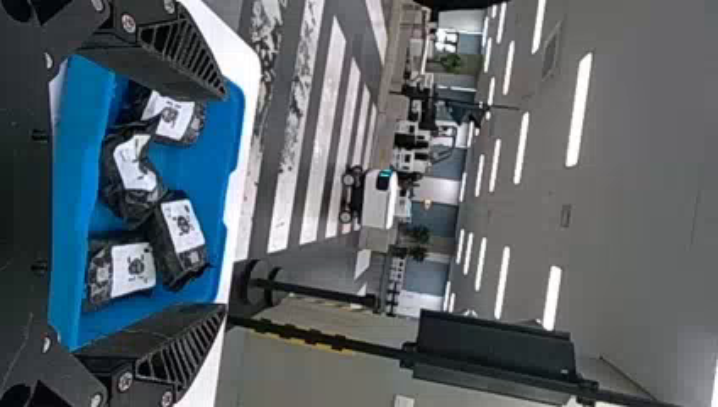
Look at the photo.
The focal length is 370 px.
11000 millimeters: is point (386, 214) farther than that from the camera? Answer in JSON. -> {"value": false}
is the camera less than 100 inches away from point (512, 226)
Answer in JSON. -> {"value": false}
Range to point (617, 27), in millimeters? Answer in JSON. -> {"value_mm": 3691}
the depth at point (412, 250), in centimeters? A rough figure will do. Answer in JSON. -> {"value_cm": 1036}
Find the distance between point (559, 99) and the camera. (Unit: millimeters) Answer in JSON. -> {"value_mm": 4966}
